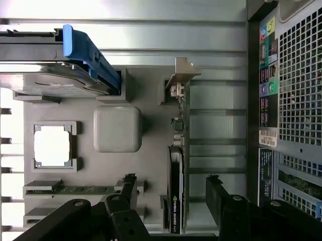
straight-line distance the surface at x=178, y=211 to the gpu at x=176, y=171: 40 mm.
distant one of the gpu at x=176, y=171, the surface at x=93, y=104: The surface at x=93, y=104.
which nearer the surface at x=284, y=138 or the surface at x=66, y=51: The surface at x=66, y=51.
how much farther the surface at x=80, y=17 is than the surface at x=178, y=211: 76 mm.
